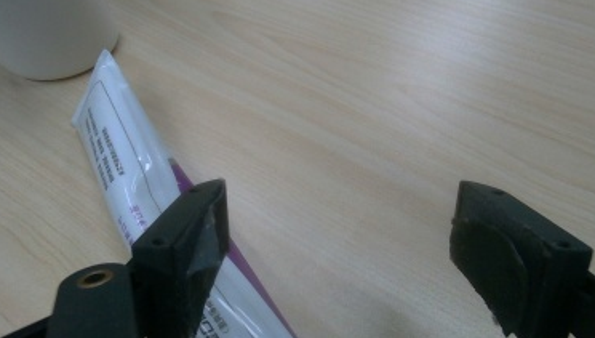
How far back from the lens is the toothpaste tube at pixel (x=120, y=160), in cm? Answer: 14.1 centimetres
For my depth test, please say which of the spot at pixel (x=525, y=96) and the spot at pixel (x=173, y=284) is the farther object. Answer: the spot at pixel (x=525, y=96)
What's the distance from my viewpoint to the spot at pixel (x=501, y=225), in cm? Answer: 7.5 centimetres
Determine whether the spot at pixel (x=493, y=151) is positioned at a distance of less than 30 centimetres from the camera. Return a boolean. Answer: true
